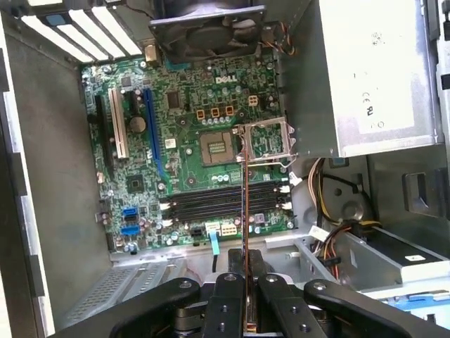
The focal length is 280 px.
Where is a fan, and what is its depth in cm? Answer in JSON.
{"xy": [227, 33], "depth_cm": 24.6}
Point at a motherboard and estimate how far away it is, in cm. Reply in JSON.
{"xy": [163, 120], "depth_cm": 35.2}
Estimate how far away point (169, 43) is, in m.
0.246
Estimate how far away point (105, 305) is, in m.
0.262
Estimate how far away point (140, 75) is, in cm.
35.0
